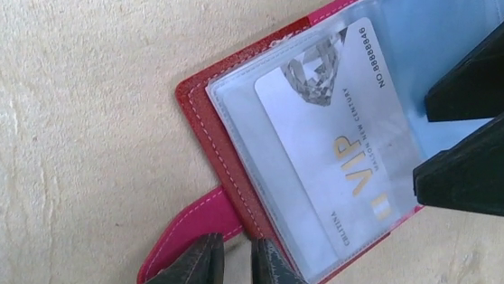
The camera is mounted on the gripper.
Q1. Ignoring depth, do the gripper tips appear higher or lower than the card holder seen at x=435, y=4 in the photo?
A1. lower

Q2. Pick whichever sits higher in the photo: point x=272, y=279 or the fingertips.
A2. the fingertips

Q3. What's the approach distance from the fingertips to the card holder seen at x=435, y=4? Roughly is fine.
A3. around 3in

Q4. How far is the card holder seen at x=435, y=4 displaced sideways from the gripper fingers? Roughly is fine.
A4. 3in right

